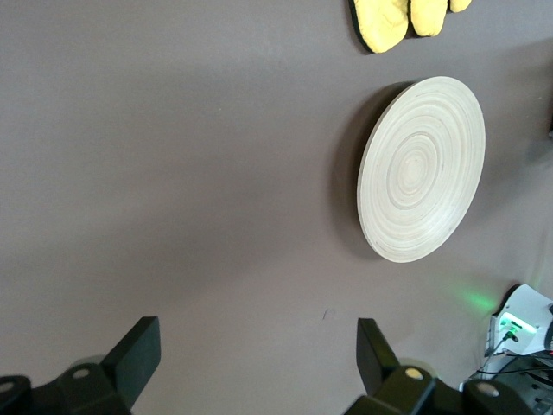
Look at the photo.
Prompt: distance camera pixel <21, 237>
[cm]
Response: 31.6 centimetres

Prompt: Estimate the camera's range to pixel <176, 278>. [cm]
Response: 41.3 centimetres

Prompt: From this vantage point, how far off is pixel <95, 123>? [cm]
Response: 32.1 centimetres

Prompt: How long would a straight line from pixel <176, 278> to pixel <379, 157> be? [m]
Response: 0.331 metres

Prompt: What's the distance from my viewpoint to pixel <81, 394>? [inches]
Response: 3.7 inches

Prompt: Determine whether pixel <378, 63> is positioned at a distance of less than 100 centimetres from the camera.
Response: Yep

